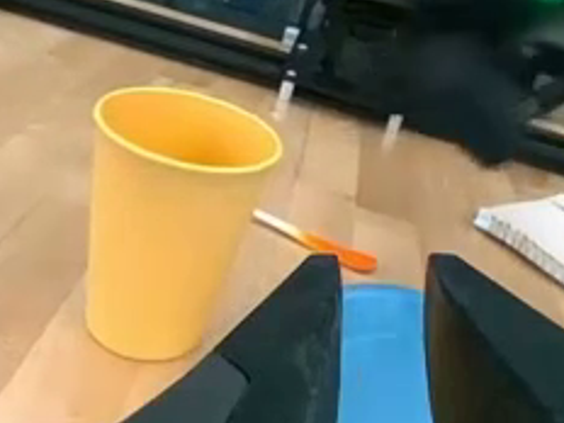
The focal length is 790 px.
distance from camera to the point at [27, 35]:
0.77 metres
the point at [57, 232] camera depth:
0.47 metres
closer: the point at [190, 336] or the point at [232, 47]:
The point at [190, 336]
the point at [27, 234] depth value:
0.46 metres
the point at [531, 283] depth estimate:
0.59 metres
